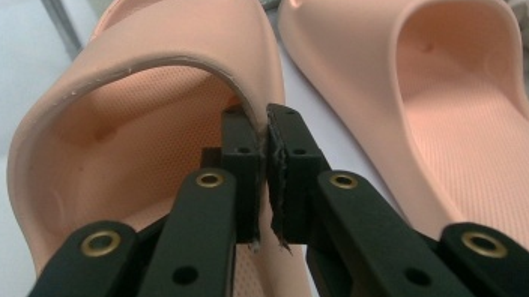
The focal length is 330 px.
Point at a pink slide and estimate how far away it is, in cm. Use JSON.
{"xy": [405, 45], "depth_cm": 22.8}
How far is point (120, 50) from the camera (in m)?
0.10
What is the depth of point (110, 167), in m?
0.15
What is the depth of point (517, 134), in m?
0.18
